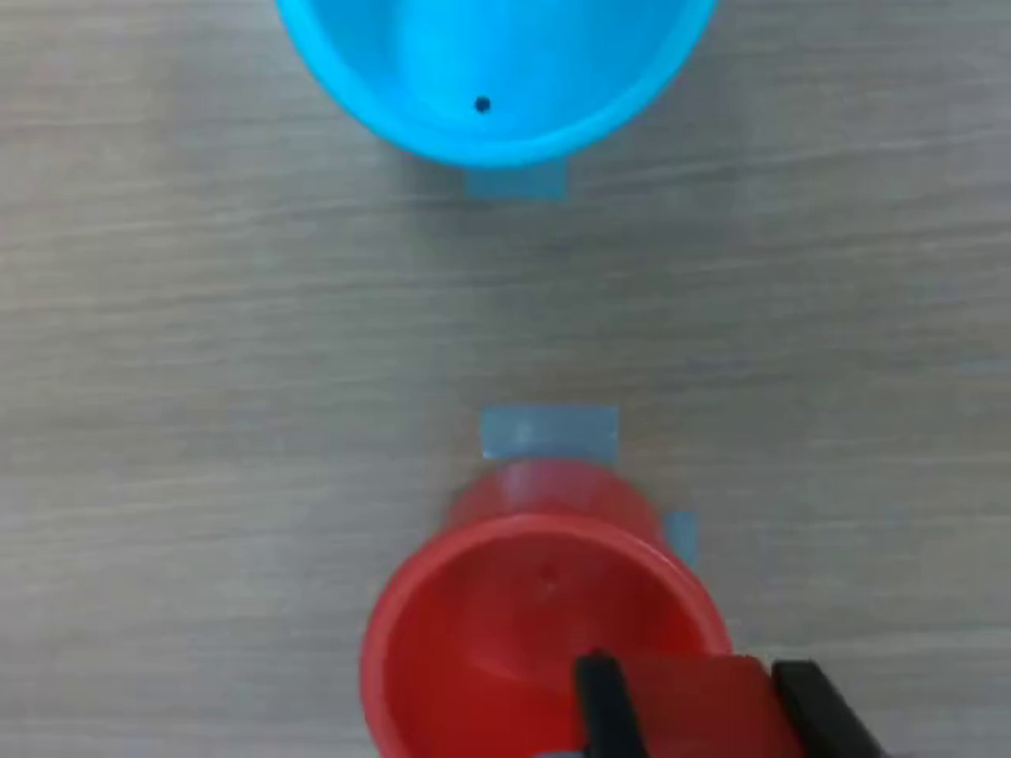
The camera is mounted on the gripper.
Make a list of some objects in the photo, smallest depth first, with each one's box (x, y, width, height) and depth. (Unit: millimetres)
blue cup: [278, 0, 438, 171], 280 mm
blue tape piece: [466, 159, 101, 42], 290 mm
blue tape piece: [480, 404, 139, 59], 309 mm
blue tape piece: [663, 512, 34, 56], 312 mm
red cup: [362, 460, 369, 298], 315 mm

